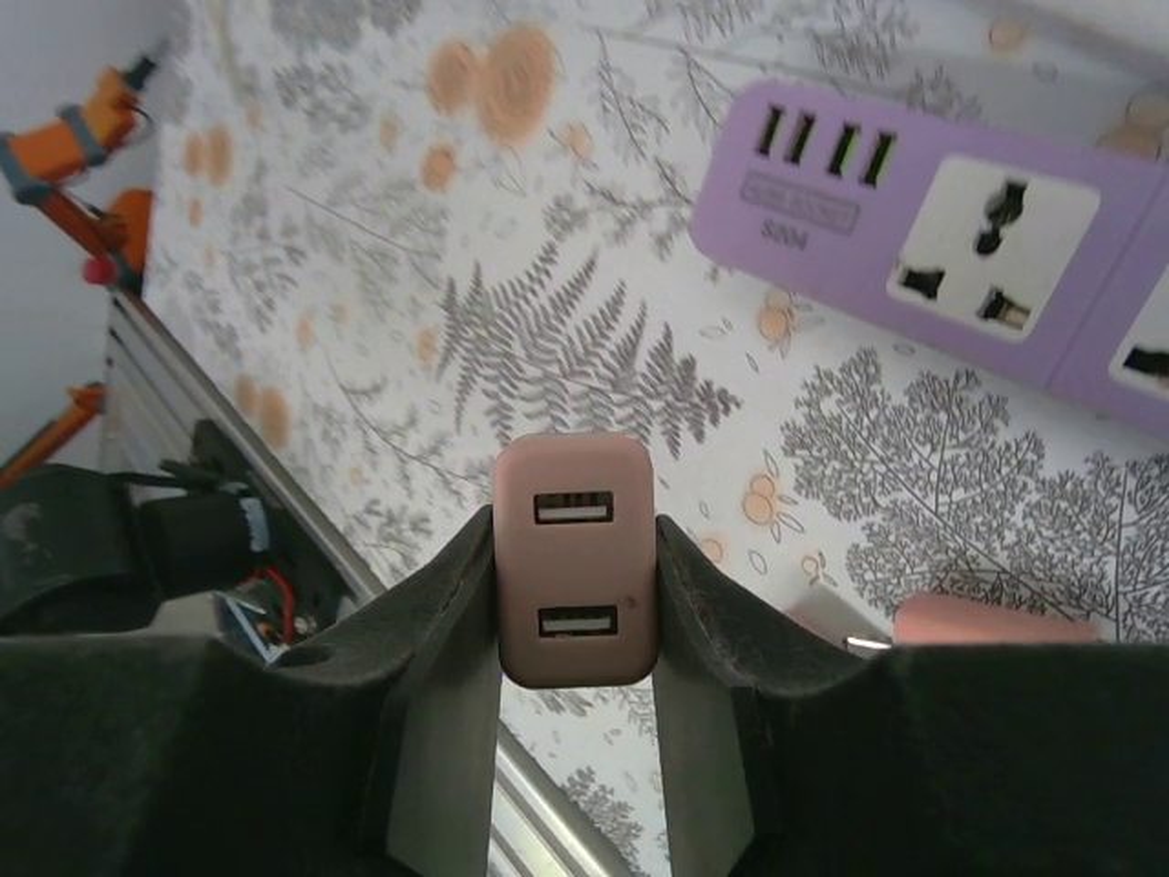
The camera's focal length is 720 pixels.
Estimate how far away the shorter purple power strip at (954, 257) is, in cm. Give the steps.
True size ~ 4.8 cm
Endpoints: (922, 340), (1003, 132)
Size in the image = sqrt((1003 - 922)**2 + (340 - 132)**2) = 223 px
Distance = focal length * true size / size in the image = 720 * 4.8 / 223 = 15.5 cm
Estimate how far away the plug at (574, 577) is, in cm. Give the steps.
True size ~ 4.0 cm
Endpoints: (572, 435), (577, 685)
Size in the image = sqrt((577 - 572)**2 + (685 - 435)**2) = 250 px
Distance = focal length * true size / size in the image = 720 * 4.0 / 250 = 11.5 cm
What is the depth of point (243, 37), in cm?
43.8
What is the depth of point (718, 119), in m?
0.234
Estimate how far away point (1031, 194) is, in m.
0.154
